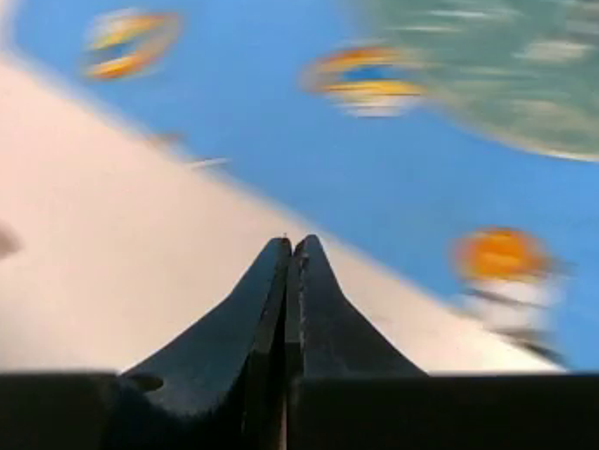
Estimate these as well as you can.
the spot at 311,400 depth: 3.4 cm.
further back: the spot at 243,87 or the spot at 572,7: The spot at 243,87.
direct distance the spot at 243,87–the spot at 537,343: 18.0 cm.
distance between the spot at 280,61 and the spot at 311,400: 30.0 cm.
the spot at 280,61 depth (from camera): 32.1 cm.
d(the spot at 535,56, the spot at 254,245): 16.6 cm.
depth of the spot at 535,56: 26.9 cm.
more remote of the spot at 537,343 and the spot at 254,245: The spot at 254,245.
